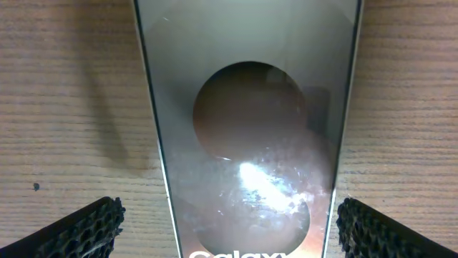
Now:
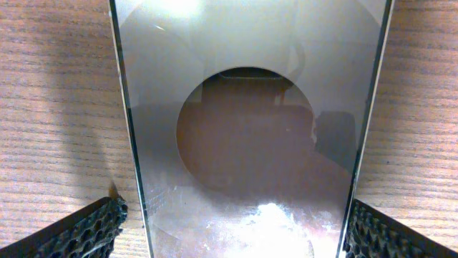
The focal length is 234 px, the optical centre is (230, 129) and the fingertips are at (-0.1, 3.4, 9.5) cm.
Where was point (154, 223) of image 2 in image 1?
[177, 195]
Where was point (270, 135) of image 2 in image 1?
[268, 117]
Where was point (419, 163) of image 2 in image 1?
[396, 135]
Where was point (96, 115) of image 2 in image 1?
[125, 108]
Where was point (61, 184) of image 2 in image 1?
[97, 166]
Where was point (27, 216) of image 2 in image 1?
[70, 194]
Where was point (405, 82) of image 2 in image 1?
[380, 68]
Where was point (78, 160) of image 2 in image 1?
[110, 145]
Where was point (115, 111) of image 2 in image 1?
[141, 103]
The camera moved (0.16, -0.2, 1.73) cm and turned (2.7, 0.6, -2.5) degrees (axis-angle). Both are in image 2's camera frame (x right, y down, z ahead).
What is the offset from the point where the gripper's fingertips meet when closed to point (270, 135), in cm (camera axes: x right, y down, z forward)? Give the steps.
In image 1: (268, 117)
Lens distortion: small
Without the rotation = (268, 117) rotated by (-2.7, -0.6, 2.5) degrees = (266, 130)
Parallax in y = 130 − 135 = -5 px, too small to triangulate
Depth by eye ≈ 7.6 cm
Right of the camera = (x − centre x) × depth ÷ focal length = (270 − 230) × 7.6 ÷ 234 = 1.3 cm
Down from the camera = (y − centre y) × depth ÷ focal length = (135 − 129) × 7.6 ÷ 234 = 0.2 cm
From the fingertips = (right, down, depth) − fingertips = (1.3, 0.2, 7.6) − (-0.1, 3.4, 9.5) = (1.4, -3.2, -1.9) cm
Is that point where the fingertips would close? no
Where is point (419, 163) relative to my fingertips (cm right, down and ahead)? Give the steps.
In image 1: (396, 135)
Lens distortion: small
Without the rotation = (396, 135) rotated by (-2.7, -0.6, 2.5) degrees = (392, 153)
Parallax in x = 392 − 419 = -27 px
Pixels from centre = 392 − 230 = 162 px
Depth = (focal length × move right − pixels from centre × move ahead) ÷ parallax = (234 × 0.16 − 162 × 1.73) ÷ (-27) = (37.44 − 280.26) ÷ (-27) = -242.82 ÷ (-27) = 9.0 cm
Right of the camera = (x − centre x) × depth ÷ focal length = (419 − 230) × 9.0 ÷ 234 = 7.3 cm
Down from the camera = (y − centre y) × depth ÷ focal length = (163 − 129) × 9.0 ÷ 234 = 1.3 cm
From the fingertips = (right, down, depth) − fingertips = (7.3, 1.3, 9.0) − (-0.1, 3.4, 9.5) = (7.4, -2.1, -0.5) cm
Is that point where the fingertips would close? no
